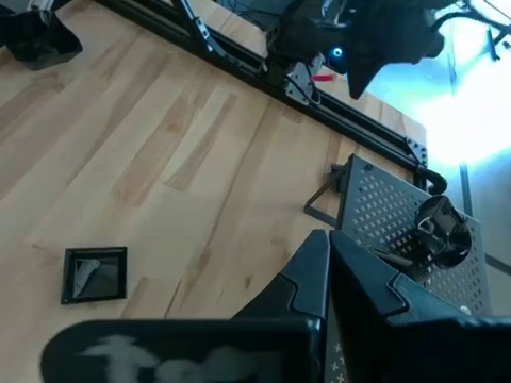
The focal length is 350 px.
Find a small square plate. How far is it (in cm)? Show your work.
Pixel: (95, 265)
Endpoints: (93, 248), (93, 300)
Span in pixels = 300 - 248 = 52 px
Real span ≈ 5.9 cm
Distance from the camera = focal length * real span / span in pixels = 350 * 5.9 / 52 = 39.7 cm
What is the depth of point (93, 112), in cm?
49.9
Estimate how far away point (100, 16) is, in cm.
59.6
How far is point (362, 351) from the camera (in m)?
0.072
